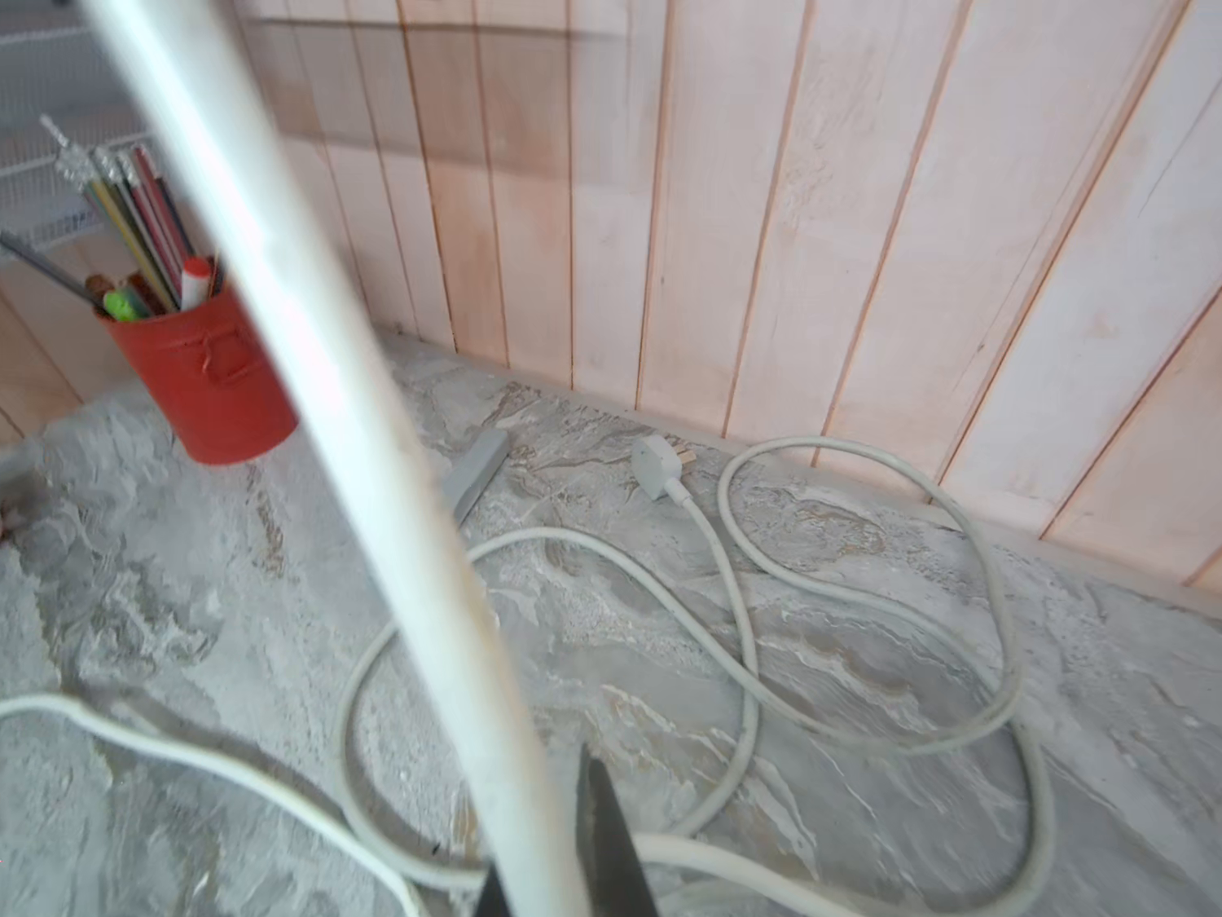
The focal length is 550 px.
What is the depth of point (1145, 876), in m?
0.215
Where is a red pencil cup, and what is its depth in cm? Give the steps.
Location: (200, 361)
Endpoints: (173, 313), (246, 460)
Span in the image = √((246 − 173)² + (460 − 313)²) = 164 px
Physical span ≈ 11.0 cm
Distance from the camera = focal length × physical span ÷ span in the image = 550 × 11.0 ÷ 164 = 36.9 cm
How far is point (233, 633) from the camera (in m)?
0.321
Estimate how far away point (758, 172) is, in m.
0.328
